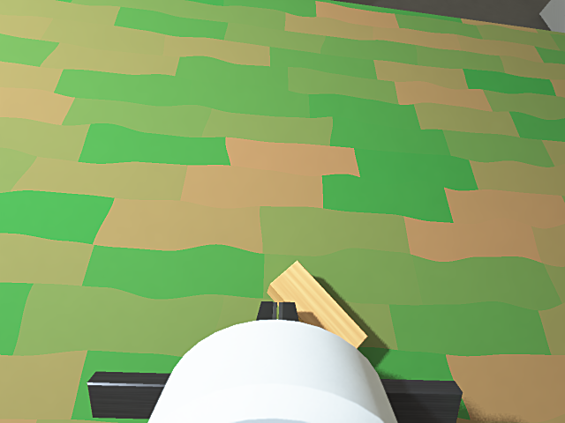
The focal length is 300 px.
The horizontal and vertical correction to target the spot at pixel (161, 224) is 8cm to the left and 3cm up.
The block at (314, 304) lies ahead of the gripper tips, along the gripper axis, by 1cm.
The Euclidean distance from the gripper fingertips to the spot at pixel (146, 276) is 9cm.
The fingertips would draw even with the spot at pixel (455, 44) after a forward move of 26cm.
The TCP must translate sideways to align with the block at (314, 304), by 2cm to the right.
